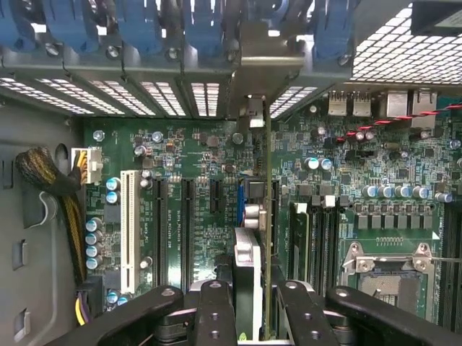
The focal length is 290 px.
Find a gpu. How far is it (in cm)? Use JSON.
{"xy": [247, 274], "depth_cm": 11.9}
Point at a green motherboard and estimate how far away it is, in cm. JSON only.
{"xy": [180, 156], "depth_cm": 20.9}
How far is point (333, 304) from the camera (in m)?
0.10
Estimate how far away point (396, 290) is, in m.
0.22
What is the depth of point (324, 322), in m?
0.08
